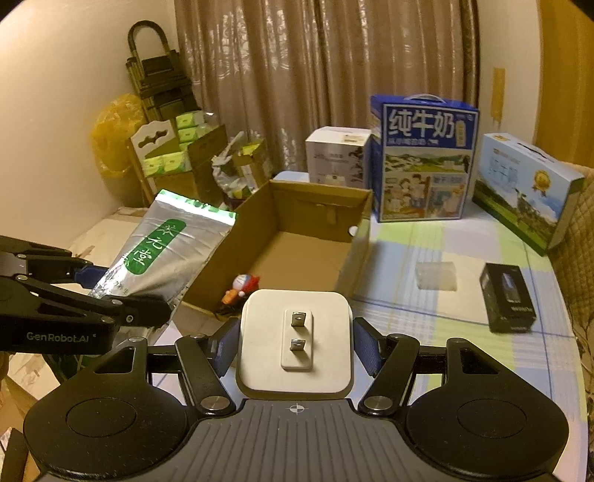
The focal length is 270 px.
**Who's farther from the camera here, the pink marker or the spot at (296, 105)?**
Not in frame.

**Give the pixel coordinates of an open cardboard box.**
(289, 226)

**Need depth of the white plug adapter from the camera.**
11.5 centimetres.

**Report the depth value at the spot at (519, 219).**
51.1 centimetres.

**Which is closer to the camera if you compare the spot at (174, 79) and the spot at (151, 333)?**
The spot at (151, 333).

